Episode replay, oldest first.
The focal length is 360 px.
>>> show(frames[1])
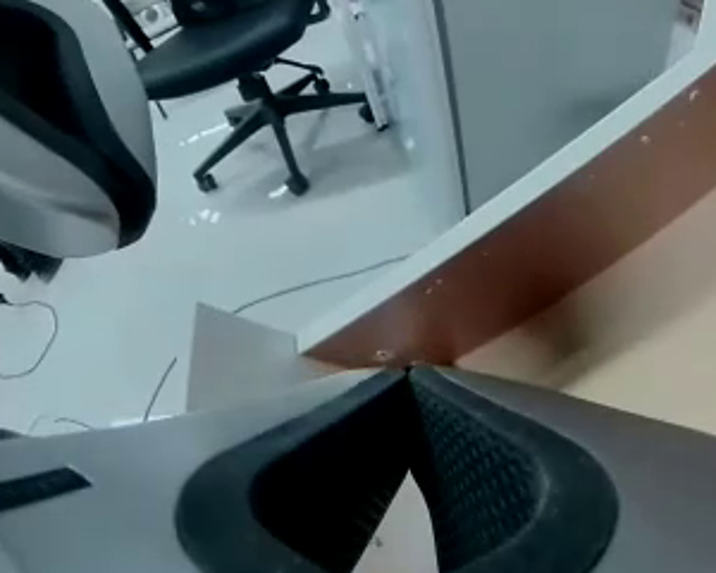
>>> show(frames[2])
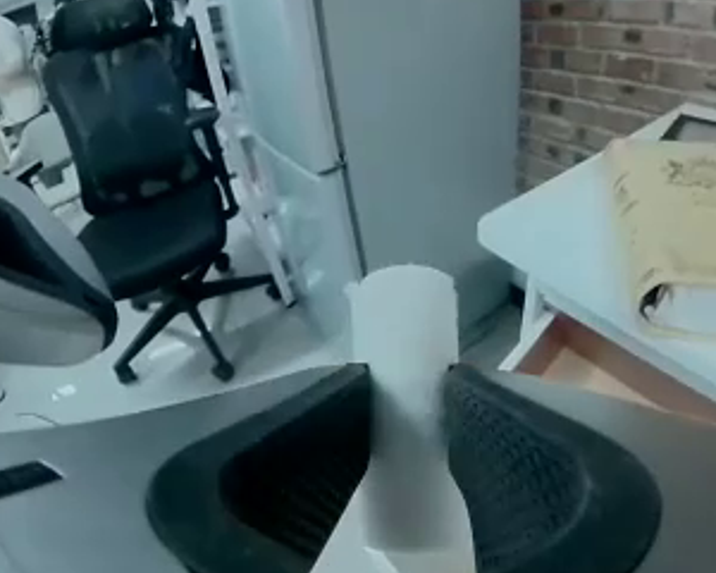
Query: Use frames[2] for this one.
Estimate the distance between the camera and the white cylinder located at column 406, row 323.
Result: It's 11.9 cm away.
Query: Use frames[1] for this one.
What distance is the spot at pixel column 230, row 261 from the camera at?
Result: About 100.9 cm.
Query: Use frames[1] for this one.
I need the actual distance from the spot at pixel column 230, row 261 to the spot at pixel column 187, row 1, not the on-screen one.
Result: Roughly 86.5 cm.
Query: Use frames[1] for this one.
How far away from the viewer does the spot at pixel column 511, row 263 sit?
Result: Maybe 15.6 cm.
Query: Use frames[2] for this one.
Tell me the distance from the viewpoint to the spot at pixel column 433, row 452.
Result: It's roughly 12.2 cm from the lens.
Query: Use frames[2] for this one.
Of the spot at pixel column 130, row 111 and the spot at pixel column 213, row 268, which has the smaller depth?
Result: The closer one is the spot at pixel column 130, row 111.
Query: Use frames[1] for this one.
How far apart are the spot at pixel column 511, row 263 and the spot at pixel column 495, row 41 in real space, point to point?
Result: About 45.3 cm, straight-line.
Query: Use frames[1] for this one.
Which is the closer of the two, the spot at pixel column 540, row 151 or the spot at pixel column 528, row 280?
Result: Should be the spot at pixel column 528, row 280.
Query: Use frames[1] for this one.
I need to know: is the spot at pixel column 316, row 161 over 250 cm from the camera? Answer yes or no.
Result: no
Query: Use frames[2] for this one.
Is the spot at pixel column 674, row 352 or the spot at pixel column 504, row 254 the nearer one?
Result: The spot at pixel column 674, row 352, it seems.
